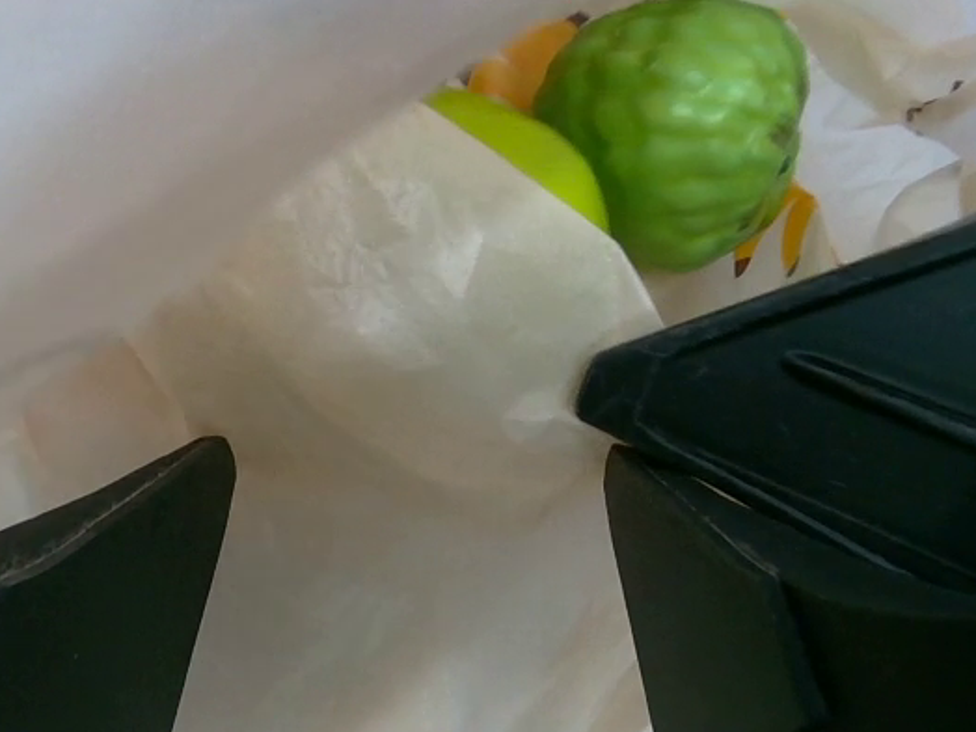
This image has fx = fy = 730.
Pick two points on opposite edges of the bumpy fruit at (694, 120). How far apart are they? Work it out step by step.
Real size ≈ 7.0 cm
Opposite edges: (624, 10), (764, 228)
Size in the image = √((764 − 624)² + (228 − 10)²) = 259 px
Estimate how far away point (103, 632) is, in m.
0.096
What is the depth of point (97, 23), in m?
0.161
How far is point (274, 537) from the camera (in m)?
0.168
